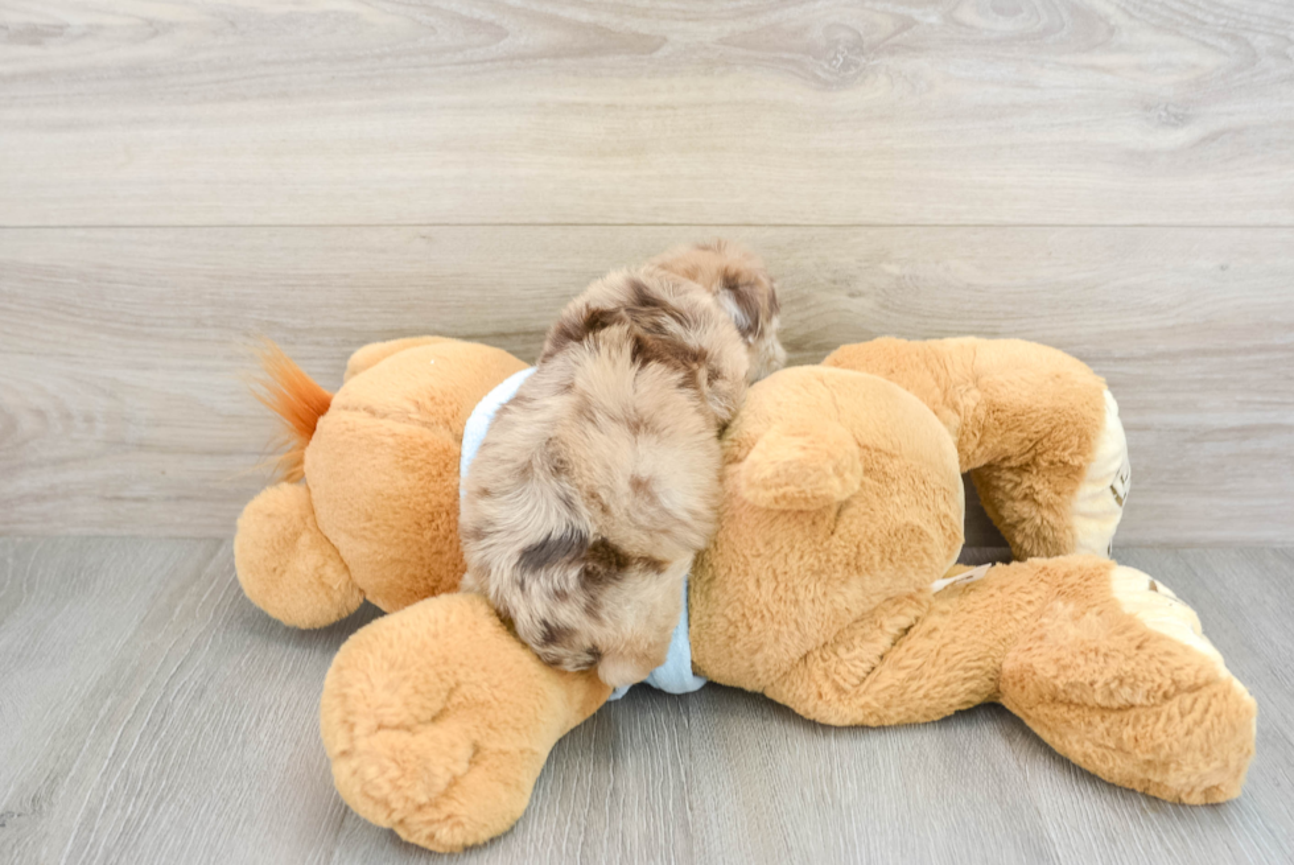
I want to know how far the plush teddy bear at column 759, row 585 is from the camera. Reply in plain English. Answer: I'd estimate 25.7 inches.
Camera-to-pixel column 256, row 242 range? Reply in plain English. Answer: About 31.6 inches.
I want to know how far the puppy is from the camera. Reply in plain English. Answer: Roughly 23.5 inches.
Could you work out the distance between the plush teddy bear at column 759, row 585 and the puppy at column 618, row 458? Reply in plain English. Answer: About 4.7 inches, straight-line.
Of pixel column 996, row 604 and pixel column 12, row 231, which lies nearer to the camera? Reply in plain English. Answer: Pixel column 996, row 604 is closest.
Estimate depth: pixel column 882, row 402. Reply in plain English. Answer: I'd say 26.2 inches.
